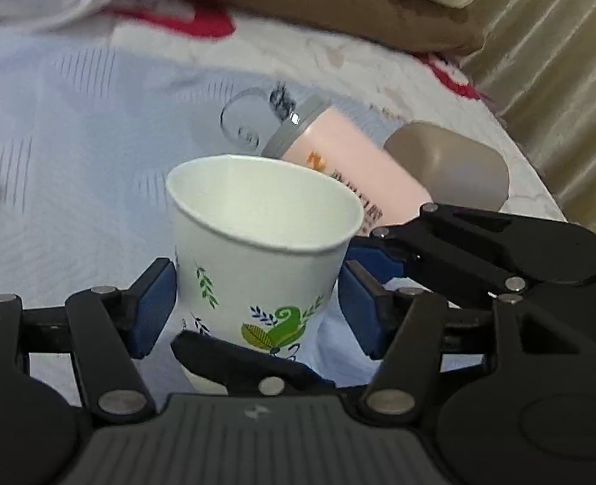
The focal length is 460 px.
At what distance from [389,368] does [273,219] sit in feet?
0.324

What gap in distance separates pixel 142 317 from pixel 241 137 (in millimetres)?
230

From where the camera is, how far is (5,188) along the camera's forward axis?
0.632 ft

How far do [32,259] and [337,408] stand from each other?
0.572 feet

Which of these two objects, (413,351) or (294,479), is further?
(413,351)

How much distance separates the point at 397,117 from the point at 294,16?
0.586ft

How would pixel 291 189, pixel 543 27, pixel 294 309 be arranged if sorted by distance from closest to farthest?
pixel 294 309 → pixel 291 189 → pixel 543 27

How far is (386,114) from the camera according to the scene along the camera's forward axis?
50.4cm

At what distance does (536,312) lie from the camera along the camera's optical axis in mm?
93

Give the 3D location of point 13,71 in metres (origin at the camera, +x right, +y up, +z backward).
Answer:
(-0.176, 0.100, -0.228)

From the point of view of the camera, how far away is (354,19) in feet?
1.836

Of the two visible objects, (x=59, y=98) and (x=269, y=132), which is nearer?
(x=59, y=98)

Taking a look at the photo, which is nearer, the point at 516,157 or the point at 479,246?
the point at 479,246

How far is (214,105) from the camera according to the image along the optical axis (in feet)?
1.062

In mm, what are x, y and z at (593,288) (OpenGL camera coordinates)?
(102, -20, -134)

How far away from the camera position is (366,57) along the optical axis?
583 millimetres

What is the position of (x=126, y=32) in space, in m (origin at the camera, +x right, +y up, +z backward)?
(-0.144, 0.174, -0.335)

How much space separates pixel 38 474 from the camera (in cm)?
4.6

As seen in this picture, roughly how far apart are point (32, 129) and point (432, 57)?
69.1cm

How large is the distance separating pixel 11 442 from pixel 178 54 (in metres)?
0.383

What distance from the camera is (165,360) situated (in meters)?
0.190

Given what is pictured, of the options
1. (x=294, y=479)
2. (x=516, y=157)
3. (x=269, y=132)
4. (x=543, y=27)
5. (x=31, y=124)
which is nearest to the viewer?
(x=294, y=479)

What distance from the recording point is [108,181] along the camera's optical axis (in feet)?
0.766
